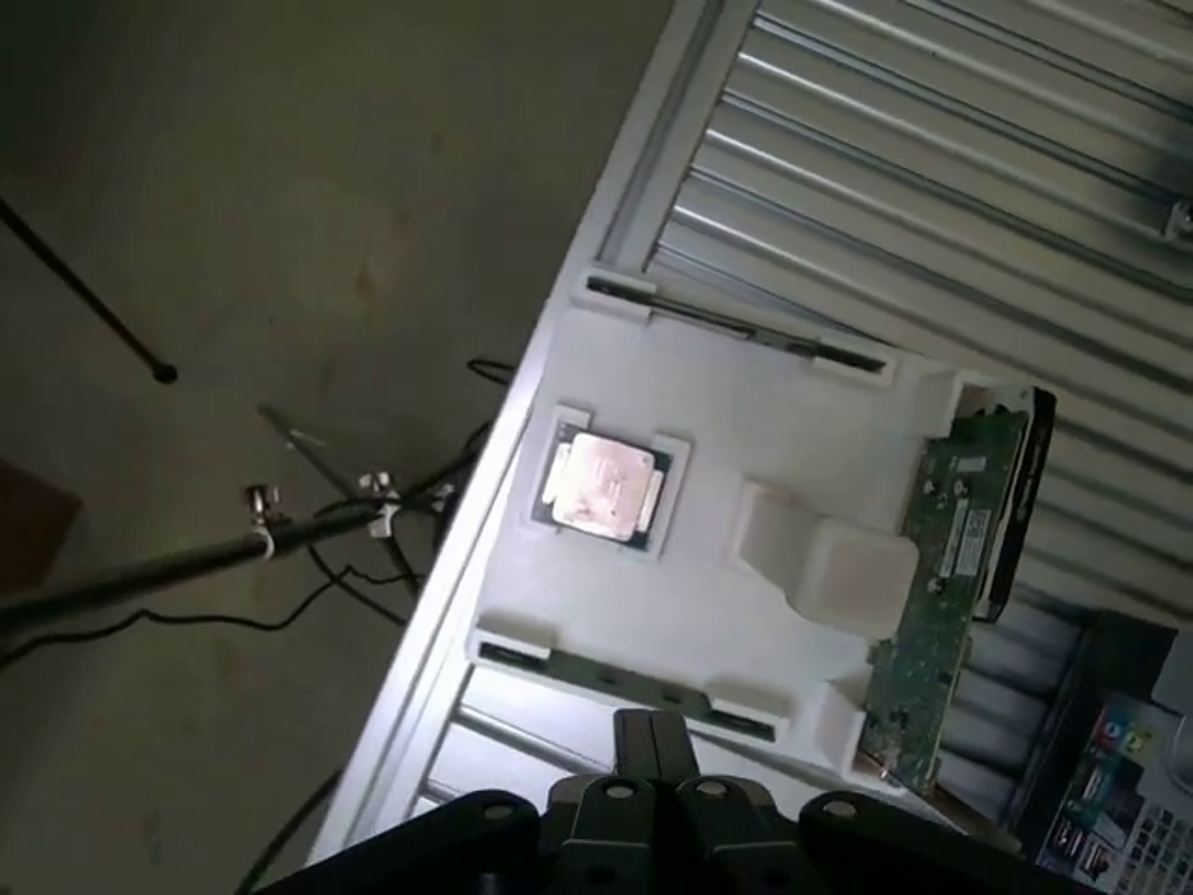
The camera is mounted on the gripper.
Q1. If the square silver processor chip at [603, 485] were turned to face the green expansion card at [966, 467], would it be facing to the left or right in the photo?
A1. right

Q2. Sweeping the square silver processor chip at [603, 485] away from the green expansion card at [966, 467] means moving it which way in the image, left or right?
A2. left

